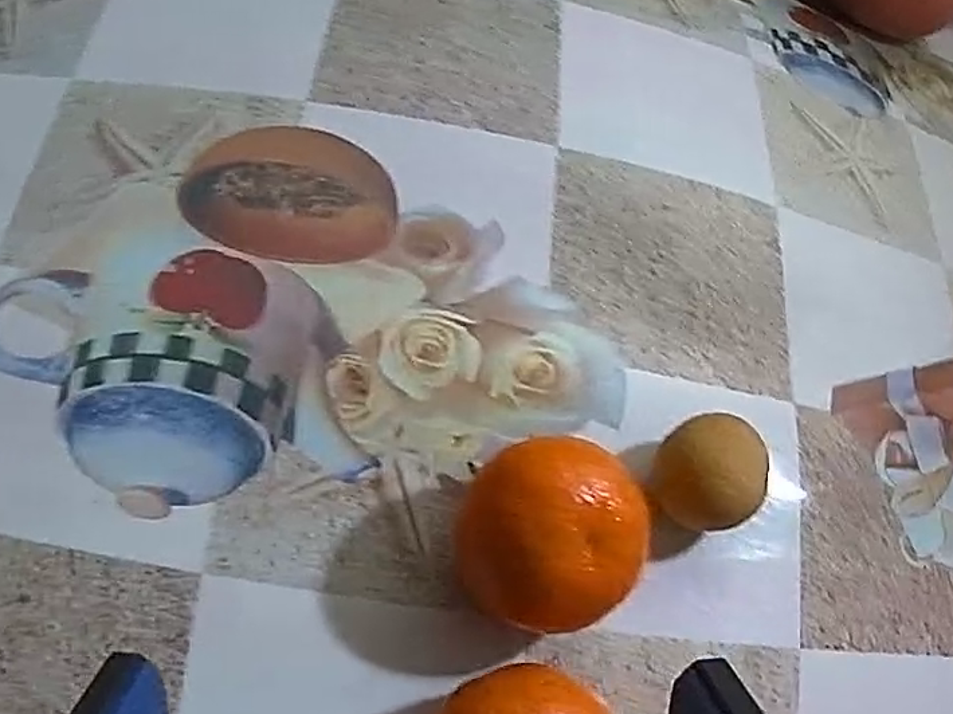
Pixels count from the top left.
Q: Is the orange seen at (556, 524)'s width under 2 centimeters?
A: no
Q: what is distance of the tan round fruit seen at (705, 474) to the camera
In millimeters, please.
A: The camera is 159 millimeters from the tan round fruit seen at (705, 474).
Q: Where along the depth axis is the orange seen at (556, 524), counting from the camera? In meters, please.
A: Looks like 0.139 meters.
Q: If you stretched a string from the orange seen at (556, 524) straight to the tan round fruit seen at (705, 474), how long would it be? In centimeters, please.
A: Roughly 4.1 centimeters in a straight line.
